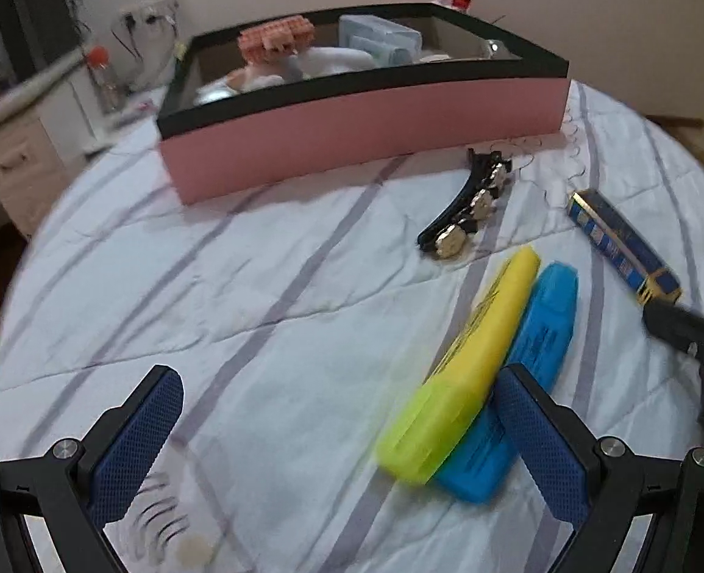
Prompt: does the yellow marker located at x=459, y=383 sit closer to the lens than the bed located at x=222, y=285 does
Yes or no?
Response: yes

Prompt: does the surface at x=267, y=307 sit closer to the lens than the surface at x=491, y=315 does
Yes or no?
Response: no

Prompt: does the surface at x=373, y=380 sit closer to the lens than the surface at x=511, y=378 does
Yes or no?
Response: no

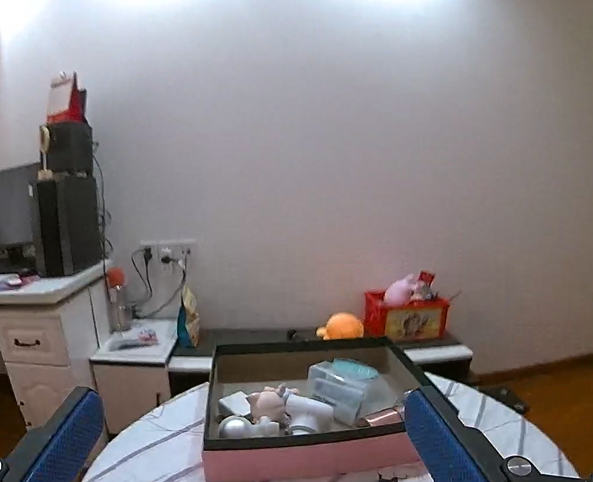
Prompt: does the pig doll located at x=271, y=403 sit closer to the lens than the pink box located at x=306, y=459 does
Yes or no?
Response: no

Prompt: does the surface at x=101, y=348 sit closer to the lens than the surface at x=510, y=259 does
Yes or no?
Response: yes

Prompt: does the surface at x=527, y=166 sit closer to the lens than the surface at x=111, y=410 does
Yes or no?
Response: no

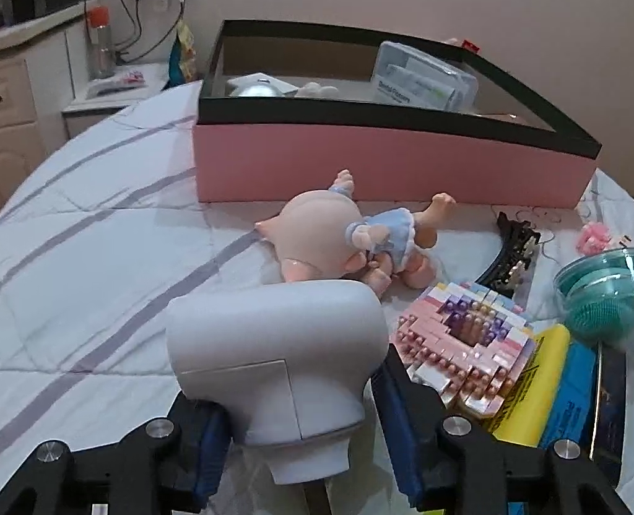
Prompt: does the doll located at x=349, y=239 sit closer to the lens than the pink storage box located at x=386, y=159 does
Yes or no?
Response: yes

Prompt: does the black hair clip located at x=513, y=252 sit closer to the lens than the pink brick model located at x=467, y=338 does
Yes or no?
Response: no

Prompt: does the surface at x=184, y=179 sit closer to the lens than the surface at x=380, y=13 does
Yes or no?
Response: yes

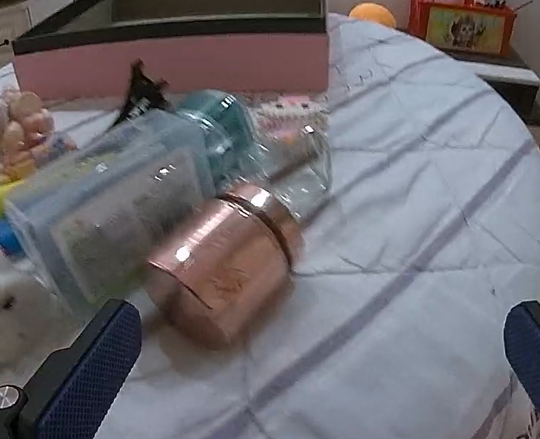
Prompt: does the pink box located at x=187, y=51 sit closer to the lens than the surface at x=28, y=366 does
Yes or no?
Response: no

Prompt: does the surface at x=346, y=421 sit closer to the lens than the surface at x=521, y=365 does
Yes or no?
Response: no

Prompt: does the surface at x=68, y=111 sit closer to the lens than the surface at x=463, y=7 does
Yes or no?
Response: yes

